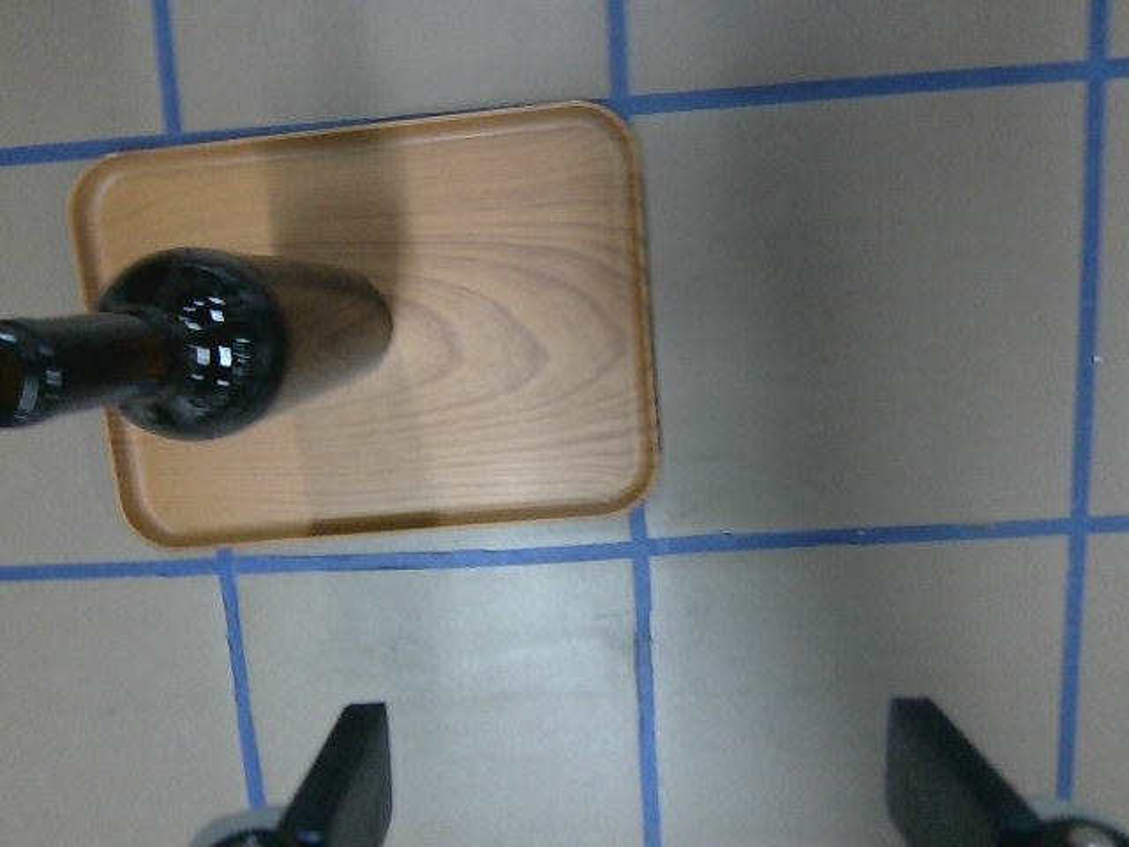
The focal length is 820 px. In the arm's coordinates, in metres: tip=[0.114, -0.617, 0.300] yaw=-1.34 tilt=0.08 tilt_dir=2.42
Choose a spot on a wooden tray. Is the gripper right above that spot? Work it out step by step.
Wooden tray: pixel (491, 221)
Spot straight below the gripper: (624, 450)
Gap right in the picture ≈ -0.072 m
Gap up in the picture ≈ 0.125 m
Picture right, in the arm's axes = (cos(yaw), sin(yaw)) = (cos(-1.34), sin(-1.34)) = (0.229, -0.973)
Picture up, in the arm's axes = (-sin(yaw), cos(yaw)) = (0.973, 0.229)
Move = gap right · picture right + gap up · picture up = -0.072 · (0.229, -0.973) + 0.125 · (0.973, 0.229) = (0.105, 0.099) m
New position = tip + move = (0.114, -0.617) + (0.105, 0.099) = (0.219, -0.518) m
Length of the move = √(0.105² + 0.099²) = 0.144 m
Lined up (within 0.02 m)? 0.144 ≥ 0.02, so no
